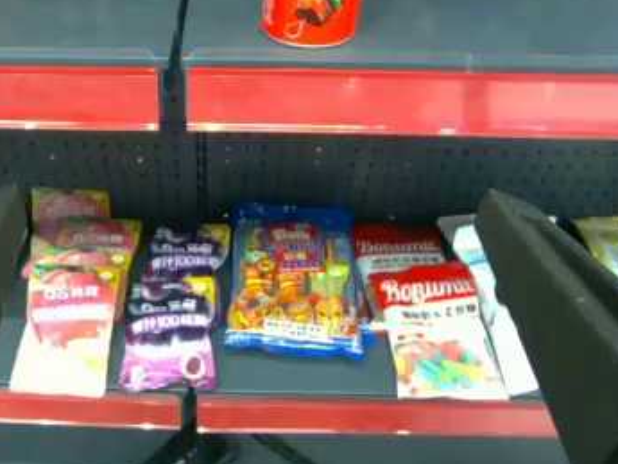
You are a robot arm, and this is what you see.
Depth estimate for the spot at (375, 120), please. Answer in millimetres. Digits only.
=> 385
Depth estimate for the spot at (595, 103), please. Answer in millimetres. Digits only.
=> 405
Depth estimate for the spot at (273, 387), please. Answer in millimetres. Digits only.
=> 656
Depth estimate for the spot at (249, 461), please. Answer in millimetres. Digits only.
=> 979
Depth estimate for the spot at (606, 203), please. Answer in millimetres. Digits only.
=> 913
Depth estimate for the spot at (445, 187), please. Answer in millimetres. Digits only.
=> 853
